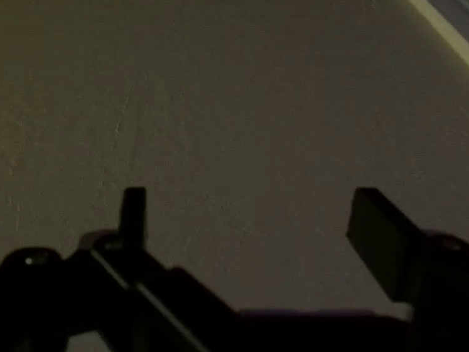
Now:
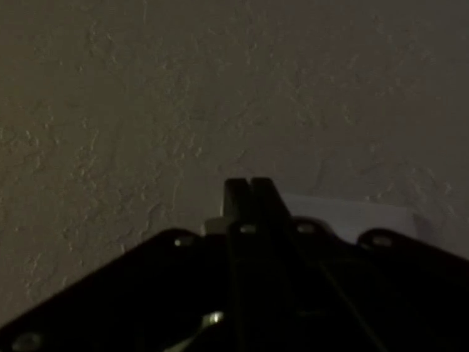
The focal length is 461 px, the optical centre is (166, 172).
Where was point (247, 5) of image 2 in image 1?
[103, 201]
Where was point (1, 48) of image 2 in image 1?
out of view
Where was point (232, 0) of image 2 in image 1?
[91, 197]
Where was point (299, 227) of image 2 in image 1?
on the gripper
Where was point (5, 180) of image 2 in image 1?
out of view
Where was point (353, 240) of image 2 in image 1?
on the gripper
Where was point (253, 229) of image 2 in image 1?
on the gripper
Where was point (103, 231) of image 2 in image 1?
out of view
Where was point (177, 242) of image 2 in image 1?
on the gripper
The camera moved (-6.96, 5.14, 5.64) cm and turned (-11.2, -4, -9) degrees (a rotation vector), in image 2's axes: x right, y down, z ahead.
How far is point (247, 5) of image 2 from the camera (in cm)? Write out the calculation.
In image 1: (103, 201)
Lens distortion: small
Corrected for the turn = (103, 201) rotated by (11.2, 4, 9) degrees = (138, 103)
Disparity in x = 138 - 247 = -109 px
Pixels from centre = 138 - 166 = -28 px
Depth = (focal length * move right - pixels from centre * move ahead) / disparity = (461 * (-6.96) - (-28) * 5.64) / (-109) = (-3208.56 - (-157.92)) / (-109) = -3050.64 / (-109) = 28.0 cm
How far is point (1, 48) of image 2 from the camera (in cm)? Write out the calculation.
In image 1: out of view, so can't triangulate
Depth ≈ 26.5 cm
